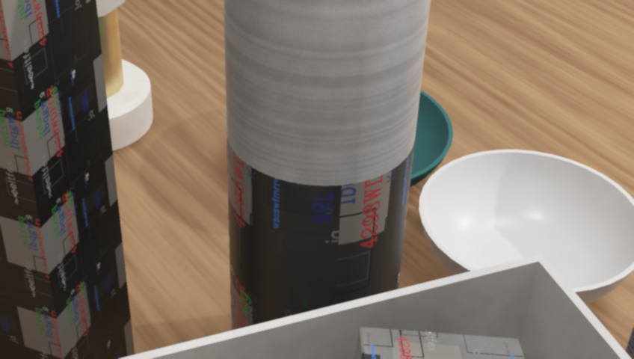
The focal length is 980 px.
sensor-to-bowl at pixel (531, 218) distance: 0.647 m
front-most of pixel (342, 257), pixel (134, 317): Pixel (342, 257)
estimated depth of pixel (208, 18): 0.876 m
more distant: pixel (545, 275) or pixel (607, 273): Pixel (607, 273)
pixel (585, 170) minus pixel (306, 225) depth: 0.196 m
